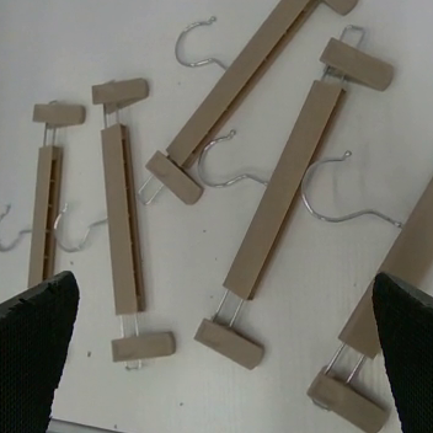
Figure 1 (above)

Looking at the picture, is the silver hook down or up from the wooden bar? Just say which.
Up

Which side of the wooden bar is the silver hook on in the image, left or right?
Left

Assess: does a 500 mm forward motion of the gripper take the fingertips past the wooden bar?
Yes

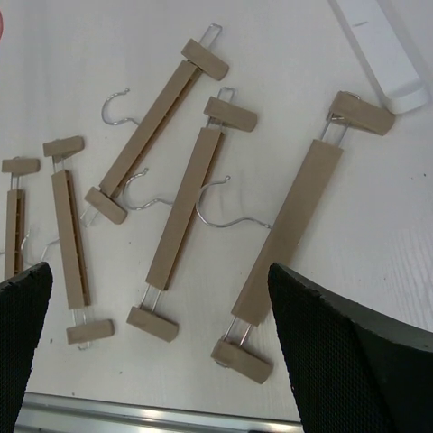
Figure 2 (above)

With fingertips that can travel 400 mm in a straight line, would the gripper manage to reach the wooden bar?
Yes

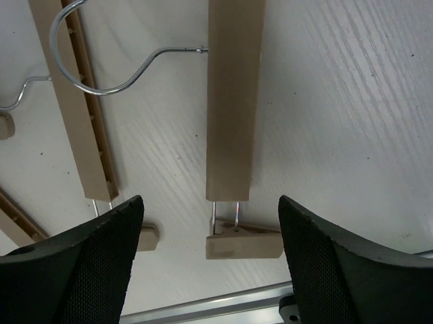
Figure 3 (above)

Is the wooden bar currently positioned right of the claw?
Yes

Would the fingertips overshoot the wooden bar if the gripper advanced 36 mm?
No

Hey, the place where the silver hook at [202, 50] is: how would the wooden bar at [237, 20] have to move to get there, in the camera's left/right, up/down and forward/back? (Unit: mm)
19 mm to the left, 5 mm down and 25 mm forward

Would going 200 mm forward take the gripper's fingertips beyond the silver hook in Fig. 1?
No

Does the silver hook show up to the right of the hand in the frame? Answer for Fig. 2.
No

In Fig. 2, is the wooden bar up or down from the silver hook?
Down

